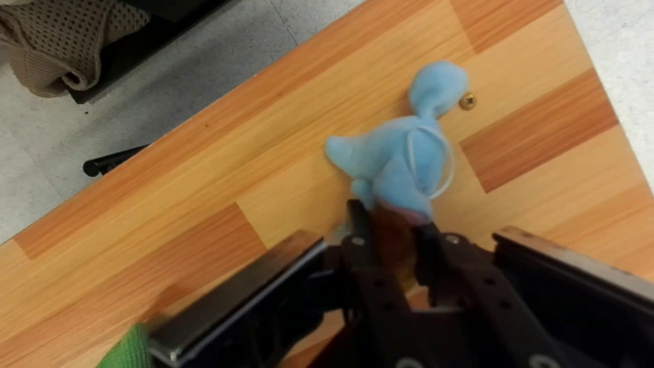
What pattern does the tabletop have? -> Wood-grain planks in mixed tones
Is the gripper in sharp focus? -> No, it's somewhat blurry
When you look at this photo, can you tell me which of the two, the surface at (168, 198) or the plushy at (398, 158), is positioned farther away from the camera that took it? -> My answer is the surface at (168, 198).
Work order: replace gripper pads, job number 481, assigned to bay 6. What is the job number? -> The job number is 481.
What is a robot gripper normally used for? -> It is used for grasping and moving objects.
Tell me how far into the scene the surface at (450, 107) sits, measured from the camera. Give it in mm. -> Maybe 170 mm.
